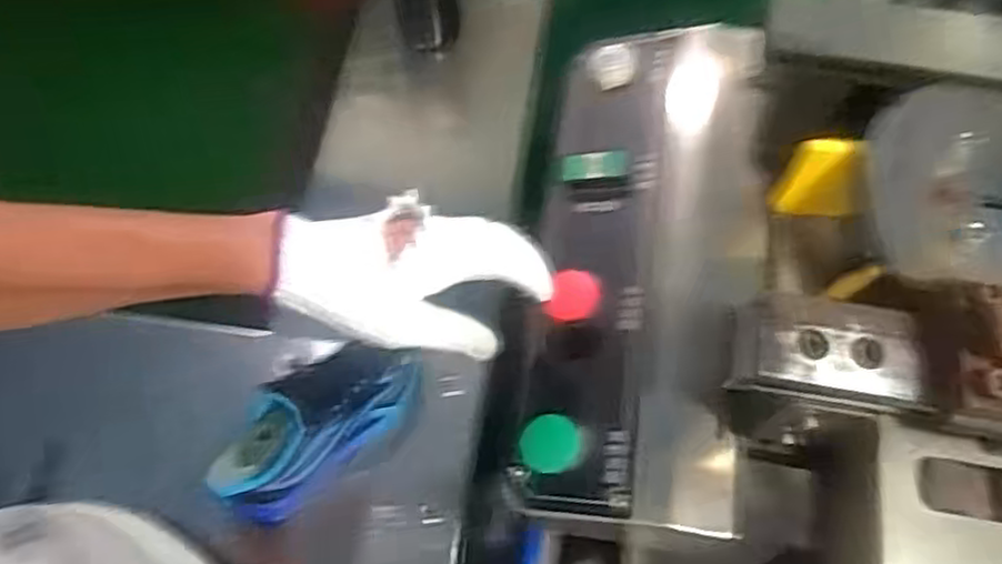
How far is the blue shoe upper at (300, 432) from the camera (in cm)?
74.3
